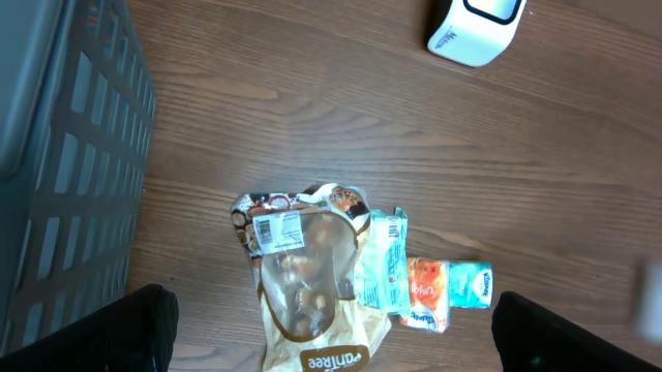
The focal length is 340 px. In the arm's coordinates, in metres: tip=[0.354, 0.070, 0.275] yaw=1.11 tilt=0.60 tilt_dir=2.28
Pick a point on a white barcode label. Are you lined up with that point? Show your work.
White barcode label: pixel (279, 234)
Where the gripper would land, going straight down: (265, 242)
Offset right in the image: about 0.013 m
Offset up in the image: about 0.009 m
Image right, in the arm's axes = (cos(yaw), sin(yaw)) = (cos(1.11), sin(1.11)) = (0.445, 0.896)
Image up, in the arm's axes = (-sin(yaw), cos(yaw)) = (-0.896, 0.445)
Move = offset right * image right + offset up * image up = 0.013 * (0.445, 0.896) + 0.009 * (-0.896, 0.445) = (-0.002, 0.016) m
Goal = tip + move = (0.354, 0.070) + (-0.002, 0.016) = (0.352, 0.086) m
Distance to move = sqrt((-0.002)^2 + 0.016^2) = 0.016 m
Lined up (within 0.02 m)? 0.016 < 0.02, so yes
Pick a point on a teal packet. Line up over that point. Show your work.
Teal packet: pixel (470, 275)
Where the gripper would land, going straight down: (265, 242)
Offset right in the image: about 0.242 m
Offset up in the image: about -0.040 m
Image right, in the arm's axes = (cos(yaw), sin(yaw)) = (cos(1.11), sin(1.11)) = (0.445, 0.896)
Image up, in the arm's axes = (-sin(yaw), cos(yaw)) = (-0.896, 0.445)
Move = offset right * image right + offset up * image up = 0.242 * (0.445, 0.896) + (-0.040) * (-0.896, 0.445) = (0.144, 0.199) m
Goal = tip + move = (0.354, 0.070) + (0.144, 0.199) = (0.498, 0.269) m
Distance to move = sqrt(0.144^2 + 0.199^2) = 0.246 m
Lined up to begin with (within 0.02 m)? 0.246 >= 0.02, so no
